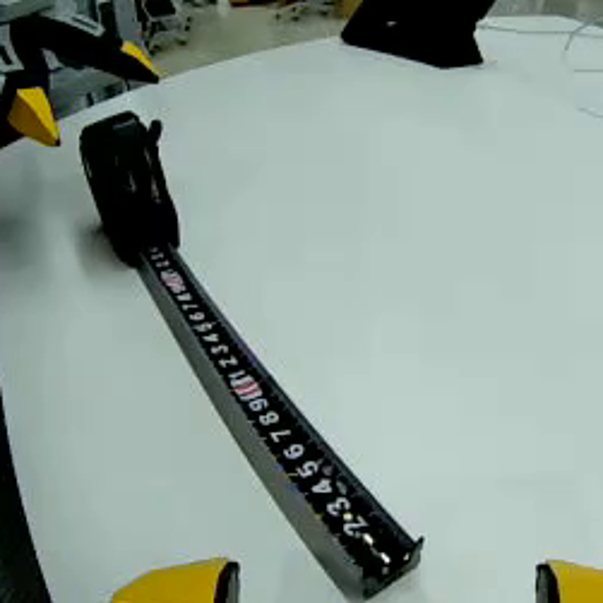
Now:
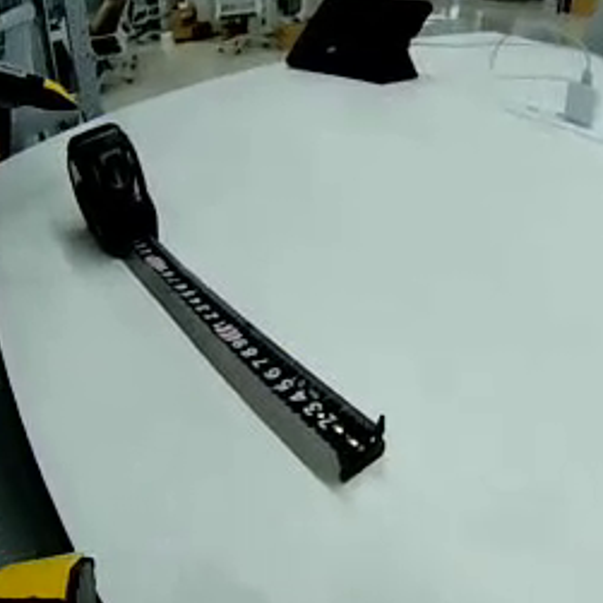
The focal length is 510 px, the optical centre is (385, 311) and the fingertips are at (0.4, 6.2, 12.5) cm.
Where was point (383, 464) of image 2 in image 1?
[412, 576]
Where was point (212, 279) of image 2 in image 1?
[230, 310]
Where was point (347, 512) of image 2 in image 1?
out of view
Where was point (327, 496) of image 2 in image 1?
out of view
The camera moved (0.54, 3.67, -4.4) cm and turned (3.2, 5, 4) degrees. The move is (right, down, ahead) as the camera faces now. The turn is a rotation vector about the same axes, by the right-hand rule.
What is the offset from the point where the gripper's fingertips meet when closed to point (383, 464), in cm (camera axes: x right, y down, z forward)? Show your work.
In image 1: (412, 576)
Lens distortion: too large to triangulate
Depth ≈ 20.1 cm
Right of the camera ≈ -0.1 cm
Down from the camera ≈ 6.2 cm
Offset = (right, down, depth) - fingertips = (-0.1, 6.2, 20.1) - (0.4, 6.2, 12.5) = (-0.5, 0.0, 7.6) cm
Would closing now pinch that exact spot? no
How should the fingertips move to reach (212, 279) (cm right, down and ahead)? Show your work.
In image 1: (230, 310)
Lens distortion: small
With the camera's turn undone = (230, 310) rotated by (-3.2, -5, -4) degrees = (181, 352)
Parallax in y = 352 - 279 = 73 px
Pixels from centre = 352 - 311 = 41 px
Depth = (focal length × move down - pixels from centre × move ahead) / parallax = (510 × 3.67 - 41 × (-4.4)) / 73 = (1871.7 - (-180.4)) / 73 = 2052.1 / 73 = 28.1 cm
Right of the camera ≈ -10.0 cm
Down from the camera ≈ -1.8 cm
Offset = (right, down, depth) - fingertips = (-10.0, -1.8, 28.1) - (0.4, 6.2, 12.5) = (-10.4, -8.0, 15.6) cm
Would closing now pinch that exact spot? no
